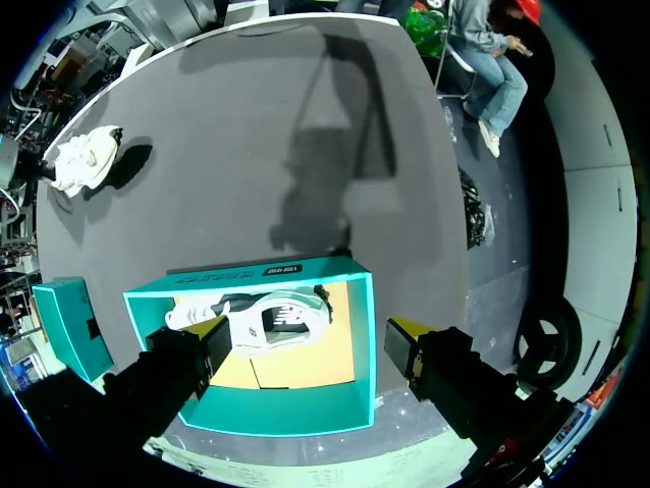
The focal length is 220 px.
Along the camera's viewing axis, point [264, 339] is 26.8 centimeters out.
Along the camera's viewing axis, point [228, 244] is 36.5 centimeters out.
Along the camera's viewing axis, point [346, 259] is 34.2 centimeters out.
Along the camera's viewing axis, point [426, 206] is 39.2 centimeters out.
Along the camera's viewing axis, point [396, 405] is 131.1 centimeters out.
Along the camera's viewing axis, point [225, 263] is 36.7 centimeters out.
